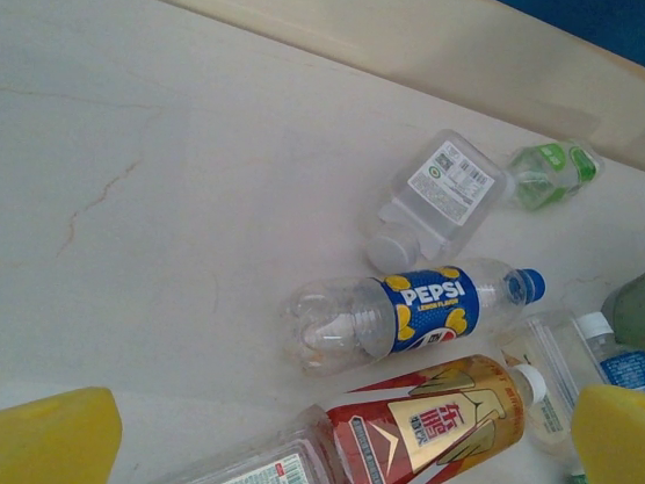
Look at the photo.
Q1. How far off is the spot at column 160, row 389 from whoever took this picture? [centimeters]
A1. 28.5cm

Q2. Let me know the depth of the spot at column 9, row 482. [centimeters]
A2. 6.7cm

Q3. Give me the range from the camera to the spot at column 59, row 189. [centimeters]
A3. 33.1cm

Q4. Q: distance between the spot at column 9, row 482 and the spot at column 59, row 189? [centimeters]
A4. 30.9cm

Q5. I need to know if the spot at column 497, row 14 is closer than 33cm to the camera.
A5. No

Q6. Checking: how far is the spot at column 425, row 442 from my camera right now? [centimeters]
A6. 25.2cm

